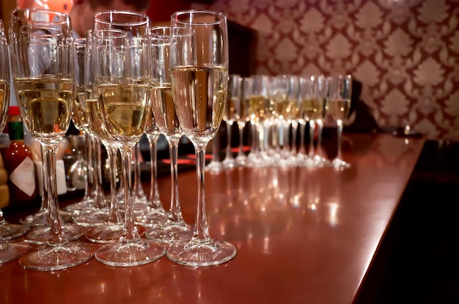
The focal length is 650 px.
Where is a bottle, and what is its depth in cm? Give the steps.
Pixel: (19, 161)
Edges: (12, 106), (23, 202)
Size in the image = sqrt((23 - 12)^2 + (202 - 106)^2) = 97 px
Actual size ≈ 11.0 cm
Distance from the camera = focal length * actual size / size in the image = 650 * 11.0 / 97 = 73.7 cm
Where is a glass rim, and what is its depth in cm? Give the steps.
Pixel: (42, 11)
Edges: (9, 13), (70, 18)
Size in the image = sqrt((70 - 9)^2 + (18 - 13)^2) = 61 px
Actual size ≈ 5.4 cm
Distance from the camera = focal length * actual size / size in the image = 650 * 5.4 / 61 = 57.5 cm
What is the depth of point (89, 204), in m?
0.763
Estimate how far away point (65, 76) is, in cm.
57.2
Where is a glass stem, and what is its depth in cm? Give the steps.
Pixel: (53, 196)
Edges: (48, 144), (57, 244)
Size in the image = sqrt((57 - 48)^2 + (244 - 144)^2) = 100 px
Actual size ≈ 9.2 cm
Distance from the camera = focal length * actual size / size in the image = 650 * 9.2 / 100 = 59.8 cm
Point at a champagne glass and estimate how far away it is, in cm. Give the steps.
Pixel: (47, 114)
Edges: (38, 11), (58, 269)
Size in the image = sqrt((58 - 38)^2 + (269 - 11)^2) = 259 px
Actual size ≈ 22.8 cm
Distance from the camera = focal length * actual size / size in the image = 650 * 22.8 / 259 = 57.2 cm
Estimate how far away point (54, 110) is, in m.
0.573
